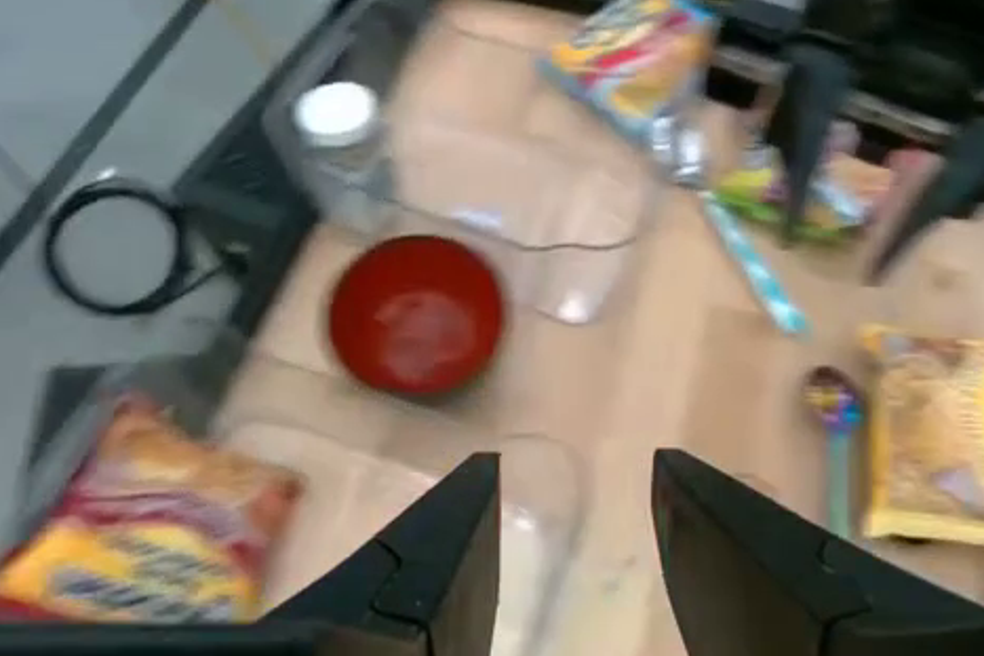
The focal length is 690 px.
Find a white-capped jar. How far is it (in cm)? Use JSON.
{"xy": [340, 125], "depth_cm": 42.3}
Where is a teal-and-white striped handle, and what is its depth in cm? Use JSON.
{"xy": [765, 285], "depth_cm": 48.1}
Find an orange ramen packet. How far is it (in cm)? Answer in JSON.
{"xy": [148, 549], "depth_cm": 33.5}
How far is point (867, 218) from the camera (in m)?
0.48
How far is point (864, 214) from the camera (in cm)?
47.8
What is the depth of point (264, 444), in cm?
44.0
